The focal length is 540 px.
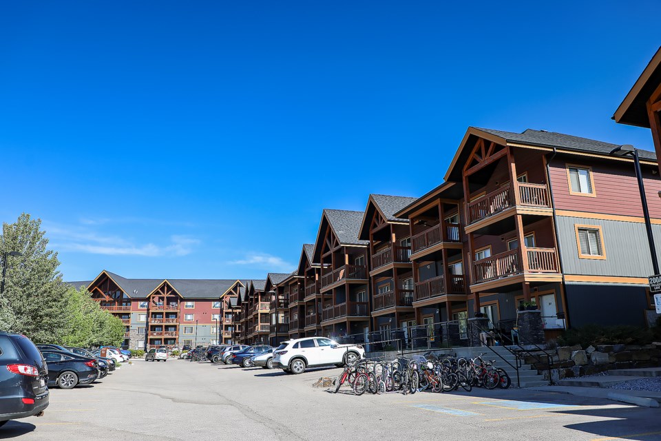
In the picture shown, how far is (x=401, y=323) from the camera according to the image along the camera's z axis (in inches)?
1394

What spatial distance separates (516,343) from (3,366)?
1836 centimetres

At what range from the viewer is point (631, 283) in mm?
22953

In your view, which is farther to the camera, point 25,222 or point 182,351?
point 182,351

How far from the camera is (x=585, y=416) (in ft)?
33.6

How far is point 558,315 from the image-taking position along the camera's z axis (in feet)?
70.5

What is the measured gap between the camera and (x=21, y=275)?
3578 centimetres

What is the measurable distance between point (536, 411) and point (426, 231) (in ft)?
61.7

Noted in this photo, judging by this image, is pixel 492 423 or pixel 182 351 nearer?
pixel 492 423

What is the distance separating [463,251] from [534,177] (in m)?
6.00

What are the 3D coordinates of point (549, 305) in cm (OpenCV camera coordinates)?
(920, 357, 2269)

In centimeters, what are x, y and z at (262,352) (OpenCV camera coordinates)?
(-483, 939, 3850)

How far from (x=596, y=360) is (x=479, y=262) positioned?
715cm

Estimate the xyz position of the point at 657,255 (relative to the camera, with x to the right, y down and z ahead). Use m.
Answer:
(14.57, 1.58, 24.06)

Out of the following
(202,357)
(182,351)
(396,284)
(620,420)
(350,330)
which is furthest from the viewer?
(182,351)

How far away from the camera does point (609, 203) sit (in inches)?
947

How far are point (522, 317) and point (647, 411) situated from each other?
931 cm

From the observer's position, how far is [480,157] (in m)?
25.5

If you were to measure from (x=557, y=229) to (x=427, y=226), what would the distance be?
1118 cm

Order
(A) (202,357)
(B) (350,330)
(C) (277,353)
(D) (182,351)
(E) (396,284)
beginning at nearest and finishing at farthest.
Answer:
(C) (277,353) → (E) (396,284) → (B) (350,330) → (A) (202,357) → (D) (182,351)

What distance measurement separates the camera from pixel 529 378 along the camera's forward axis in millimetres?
17438

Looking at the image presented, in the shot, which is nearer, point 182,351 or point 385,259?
point 385,259

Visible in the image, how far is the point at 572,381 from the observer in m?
16.6
